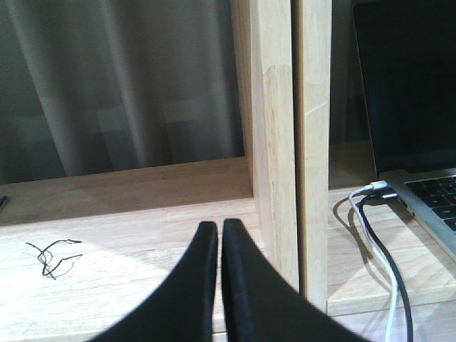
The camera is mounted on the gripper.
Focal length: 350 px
1. How far in the gripper's pointing direction does the laptop @ (413, 93) lie beyond the fingertips (inches)? Return JSON.
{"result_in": 13.5}
2. How far must the arm move sideways so the gripper is aligned with the laptop @ (413, 93) (inches)? Return JSON. Count right as positive.
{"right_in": 9.8}
3. gripper has to go left to reach the upright post @ (274, 142)? Return JSON.
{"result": false}
4. Would the upright post @ (274, 142) remain out ahead of the end effector after it moves 10 inches forward? Return JSON.
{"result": false}
